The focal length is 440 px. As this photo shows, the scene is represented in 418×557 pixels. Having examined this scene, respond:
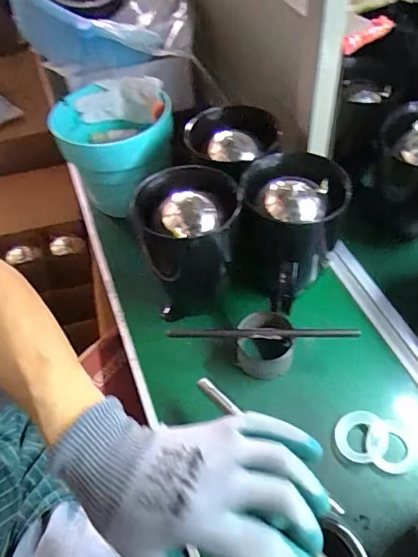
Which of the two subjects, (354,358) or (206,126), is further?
(206,126)

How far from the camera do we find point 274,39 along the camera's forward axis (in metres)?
0.735

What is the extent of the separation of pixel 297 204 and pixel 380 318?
209mm

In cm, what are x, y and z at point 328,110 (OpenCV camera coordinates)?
(22.1, -31.0, 81.6)

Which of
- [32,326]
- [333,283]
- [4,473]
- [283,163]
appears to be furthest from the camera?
[333,283]

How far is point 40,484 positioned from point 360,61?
781mm

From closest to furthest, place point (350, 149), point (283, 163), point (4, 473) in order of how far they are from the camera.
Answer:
point (4, 473) → point (283, 163) → point (350, 149)

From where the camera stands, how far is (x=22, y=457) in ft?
1.542

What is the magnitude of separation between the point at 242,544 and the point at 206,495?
0.111 feet

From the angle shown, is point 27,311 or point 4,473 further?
point 4,473

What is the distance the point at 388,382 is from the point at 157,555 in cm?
41.2

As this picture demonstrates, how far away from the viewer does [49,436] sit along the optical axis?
306 mm

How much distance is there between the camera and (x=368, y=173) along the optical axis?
2.561 feet

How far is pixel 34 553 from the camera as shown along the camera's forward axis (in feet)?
1.326

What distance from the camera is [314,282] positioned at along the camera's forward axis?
2.139 feet

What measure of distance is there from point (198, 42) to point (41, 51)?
0.331m

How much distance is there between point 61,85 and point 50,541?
2.769ft

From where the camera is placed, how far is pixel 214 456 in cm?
27.7

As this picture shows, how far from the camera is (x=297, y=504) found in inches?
10.27

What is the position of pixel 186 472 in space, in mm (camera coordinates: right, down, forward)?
(-14, 119, 267)

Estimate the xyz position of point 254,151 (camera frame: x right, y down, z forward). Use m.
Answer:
(0.065, -0.180, 0.628)

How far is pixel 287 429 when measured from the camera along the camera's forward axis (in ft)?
0.970

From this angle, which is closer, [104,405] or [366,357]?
[104,405]
